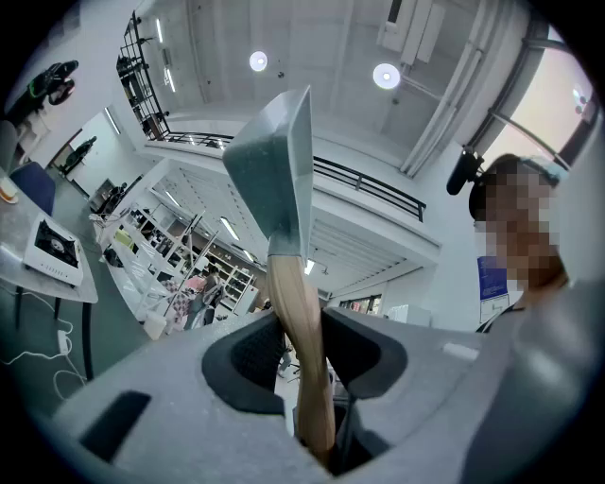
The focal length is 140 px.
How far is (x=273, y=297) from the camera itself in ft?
0.28

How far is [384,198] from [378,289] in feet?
6.96

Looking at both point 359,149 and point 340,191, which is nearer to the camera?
point 340,191

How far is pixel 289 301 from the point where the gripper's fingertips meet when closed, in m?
0.03

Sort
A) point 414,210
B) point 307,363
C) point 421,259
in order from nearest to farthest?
point 307,363 < point 421,259 < point 414,210

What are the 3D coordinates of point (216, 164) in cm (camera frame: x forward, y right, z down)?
(220.5, -159.1, -138.1)

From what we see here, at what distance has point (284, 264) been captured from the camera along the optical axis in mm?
89

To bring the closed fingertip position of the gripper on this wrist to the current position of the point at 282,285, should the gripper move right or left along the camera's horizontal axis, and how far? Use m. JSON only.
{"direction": "left", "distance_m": 0.021}

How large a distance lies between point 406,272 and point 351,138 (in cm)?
337.6

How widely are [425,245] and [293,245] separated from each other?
2547 millimetres

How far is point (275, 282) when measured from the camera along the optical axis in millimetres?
86

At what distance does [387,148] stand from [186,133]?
5.61 meters

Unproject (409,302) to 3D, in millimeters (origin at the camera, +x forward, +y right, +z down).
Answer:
(1860, 1716, 1028)

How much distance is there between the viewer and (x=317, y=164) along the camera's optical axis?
99.78 inches

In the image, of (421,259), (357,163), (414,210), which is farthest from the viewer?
(357,163)

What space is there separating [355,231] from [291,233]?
2.01 metres

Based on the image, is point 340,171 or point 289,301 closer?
point 289,301

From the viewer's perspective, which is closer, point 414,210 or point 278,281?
point 278,281

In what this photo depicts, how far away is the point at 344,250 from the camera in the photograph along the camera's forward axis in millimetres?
2948

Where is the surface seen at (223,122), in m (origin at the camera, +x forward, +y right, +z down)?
(3.078, -2.259, -3.338)

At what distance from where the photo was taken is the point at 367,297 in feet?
11.48

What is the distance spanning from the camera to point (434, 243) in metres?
1.79

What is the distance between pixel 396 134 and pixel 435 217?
7.091 ft

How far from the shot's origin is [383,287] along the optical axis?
2874 millimetres

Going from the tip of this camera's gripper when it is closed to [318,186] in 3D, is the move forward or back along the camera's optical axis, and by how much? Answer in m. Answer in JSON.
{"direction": "forward", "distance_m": 1.792}

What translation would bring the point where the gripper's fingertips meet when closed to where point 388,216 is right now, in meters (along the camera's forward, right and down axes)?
(1.706, 1.189, -0.378)

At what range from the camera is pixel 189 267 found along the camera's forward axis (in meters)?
1.89
